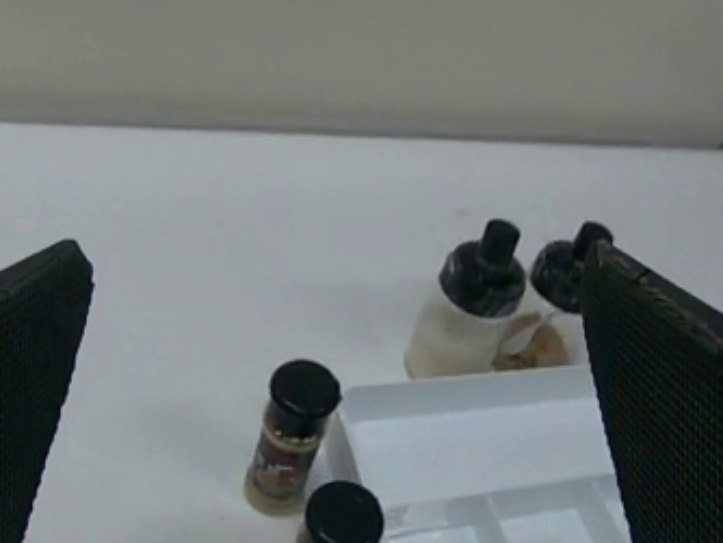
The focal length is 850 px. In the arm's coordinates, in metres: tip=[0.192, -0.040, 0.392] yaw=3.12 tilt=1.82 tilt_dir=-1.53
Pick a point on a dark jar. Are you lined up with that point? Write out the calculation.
Dark jar: at (343, 528)
Going straight down, the gripper lands: below the picture
Error right in the picture ≈ 0.066 m
Error up in the picture ≈ 0.118 m
Picture right, in the arm's axes = (cos(yaw), sin(yaw)) = (cos(3.12), sin(3.12)) = (-1.000, 0.022)
Picture up, in the arm's axes = (-sin(yaw), cos(yaw)) = (-0.022, -1.000)
Move = error right * picture right + error up * picture up = 0.066 * (-1.000, 0.022) + 0.118 * (-0.022, -1.000) = (-0.069, -0.117) m
New position = tip + move = (0.192, -0.040) + (-0.069, -0.117) = (0.123, -0.157) m
Length of the move = sqrt((-0.069)^2 + (-0.117)^2) = 0.136 m
Lined up (within 0.02 m)? 0.136 >= 0.02, so no
